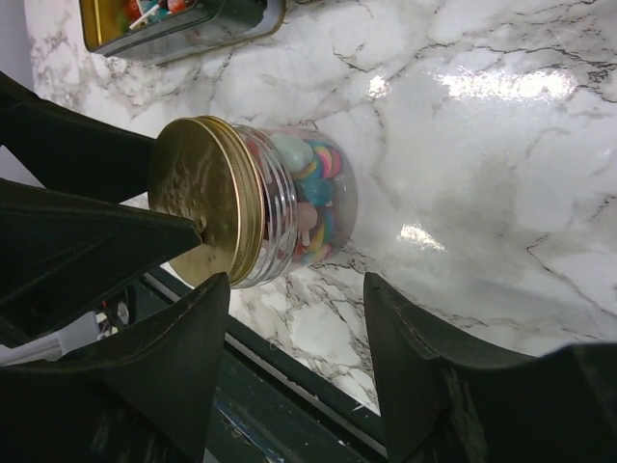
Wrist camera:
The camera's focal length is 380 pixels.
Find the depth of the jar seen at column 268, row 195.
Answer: 159 mm
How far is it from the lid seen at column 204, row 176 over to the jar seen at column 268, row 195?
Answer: 31 mm
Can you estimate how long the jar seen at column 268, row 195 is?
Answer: 112 mm
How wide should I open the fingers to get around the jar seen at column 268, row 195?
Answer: 74 mm
